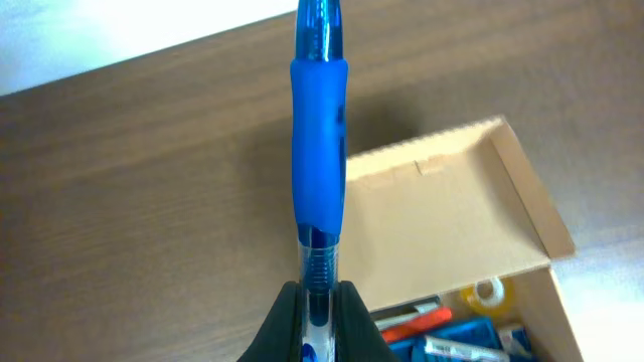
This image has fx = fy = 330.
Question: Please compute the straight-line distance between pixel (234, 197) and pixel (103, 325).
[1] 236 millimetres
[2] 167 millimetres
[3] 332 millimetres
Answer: [1]

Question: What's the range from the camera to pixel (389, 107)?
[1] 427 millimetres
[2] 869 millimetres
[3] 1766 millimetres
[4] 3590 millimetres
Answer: [1]

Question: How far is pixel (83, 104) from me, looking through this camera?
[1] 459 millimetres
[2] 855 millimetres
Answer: [1]

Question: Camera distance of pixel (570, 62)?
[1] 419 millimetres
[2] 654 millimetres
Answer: [1]

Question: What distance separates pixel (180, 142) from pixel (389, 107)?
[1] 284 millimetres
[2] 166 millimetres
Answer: [1]

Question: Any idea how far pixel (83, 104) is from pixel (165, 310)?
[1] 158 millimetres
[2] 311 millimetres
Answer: [2]

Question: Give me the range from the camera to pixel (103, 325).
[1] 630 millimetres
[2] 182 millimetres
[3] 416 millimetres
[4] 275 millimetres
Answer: [3]

